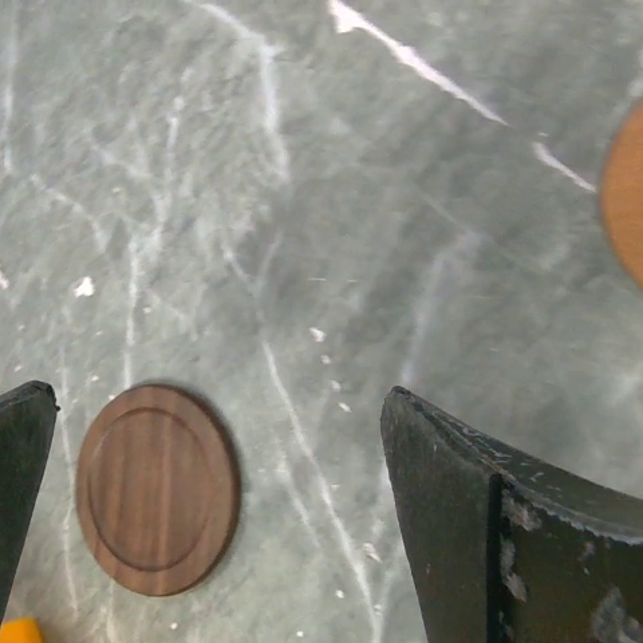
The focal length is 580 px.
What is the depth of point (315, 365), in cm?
22.7
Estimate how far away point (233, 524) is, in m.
0.233
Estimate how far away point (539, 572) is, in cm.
7.2
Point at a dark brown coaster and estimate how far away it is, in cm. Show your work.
Pixel: (158, 489)
Endpoints: (143, 593), (172, 386)
Size in pixels = √((172 − 143)² + (593 − 386)²) = 209 px
True size ≈ 8.9 cm
Distance from the camera = focal length × true size ÷ size in pixels = 580 × 8.9 ÷ 209 = 24.7 cm
